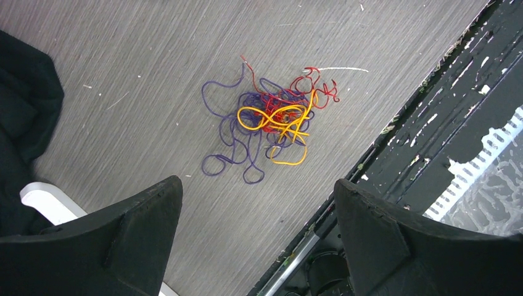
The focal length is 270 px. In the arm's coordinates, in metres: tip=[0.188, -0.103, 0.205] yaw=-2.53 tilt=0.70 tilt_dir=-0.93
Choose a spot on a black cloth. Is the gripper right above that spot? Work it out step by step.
Black cloth: pixel (24, 123)
Going straight down, the gripper lands at: (263, 136)
Offset right in the picture ≈ -0.276 m
Offset up in the picture ≈ 0.021 m
Picture right, in the arm's axes = (cos(yaw), sin(yaw)) = (cos(-2.53), sin(-2.53)) = (-0.819, -0.574)
Picture up, in the arm's axes = (-sin(yaw), cos(yaw)) = (0.574, -0.819)
Move = offset right · picture right + offset up · picture up = -0.276 · (-0.819, -0.574) + 0.021 · (0.574, -0.819) = (0.238, 0.141) m
New position = tip + move = (0.188, -0.103) + (0.238, 0.141) = (0.426, 0.038) m
Distance to move = √(0.238² + 0.141²) = 0.277 m
Lined up (within 0.02 m)? 0.277 ≥ 0.02, so no
